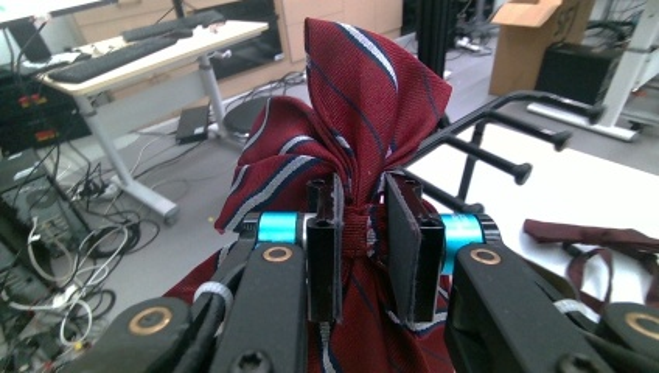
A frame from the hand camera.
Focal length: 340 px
Tell me how far into the scene the surface at (563, 254) sits, measured from the camera. Measure in feet.
Answer: 1.2 ft
I want to know how far the surface at (134, 151) is from the camera. Measure in feet.
Answer: 6.6 ft
What's the front-to-back distance from the surface at (602, 210) to the surface at (122, 131), relative to the camera in feet?
Answer: 3.6 ft
How much distance separates the camera from the surface at (297, 39) in feet?
Answer: 8.9 ft
